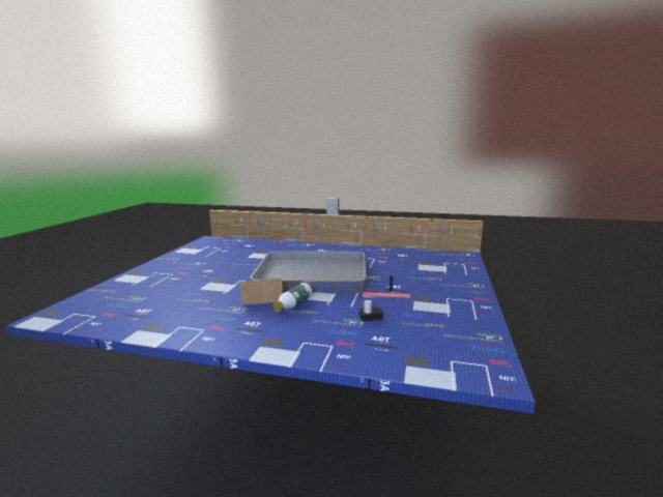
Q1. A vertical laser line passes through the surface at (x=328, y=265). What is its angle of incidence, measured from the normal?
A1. 0 degrees

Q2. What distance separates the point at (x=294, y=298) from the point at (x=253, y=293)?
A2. 140 mm

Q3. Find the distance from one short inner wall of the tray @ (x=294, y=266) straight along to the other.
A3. 381 mm

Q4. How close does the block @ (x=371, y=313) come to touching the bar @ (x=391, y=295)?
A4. 121 mm

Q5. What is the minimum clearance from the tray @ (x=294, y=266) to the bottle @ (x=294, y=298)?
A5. 33 mm

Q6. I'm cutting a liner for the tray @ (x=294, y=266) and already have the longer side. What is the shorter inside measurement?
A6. 321 mm

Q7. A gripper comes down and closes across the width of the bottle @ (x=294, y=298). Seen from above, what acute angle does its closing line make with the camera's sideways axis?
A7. 32 degrees

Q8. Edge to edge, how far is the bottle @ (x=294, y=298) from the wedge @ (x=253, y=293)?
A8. 21 mm

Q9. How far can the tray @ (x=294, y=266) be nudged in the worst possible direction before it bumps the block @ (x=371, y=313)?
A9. 156 mm

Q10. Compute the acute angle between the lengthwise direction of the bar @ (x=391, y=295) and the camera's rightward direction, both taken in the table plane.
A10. 8 degrees

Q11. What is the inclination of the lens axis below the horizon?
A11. 17 degrees

